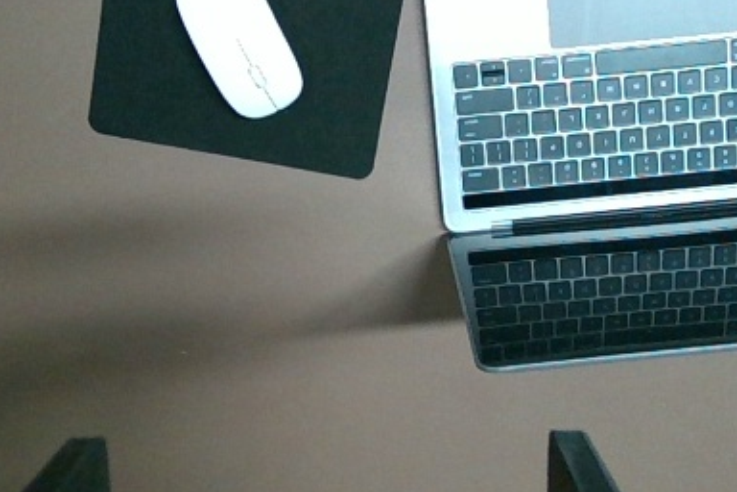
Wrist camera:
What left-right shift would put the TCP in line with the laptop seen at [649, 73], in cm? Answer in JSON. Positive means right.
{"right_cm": 19.8}

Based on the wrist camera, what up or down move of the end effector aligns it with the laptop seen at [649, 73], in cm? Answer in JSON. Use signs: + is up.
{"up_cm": 9.8}

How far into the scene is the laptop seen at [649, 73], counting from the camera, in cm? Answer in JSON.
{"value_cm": 51.9}

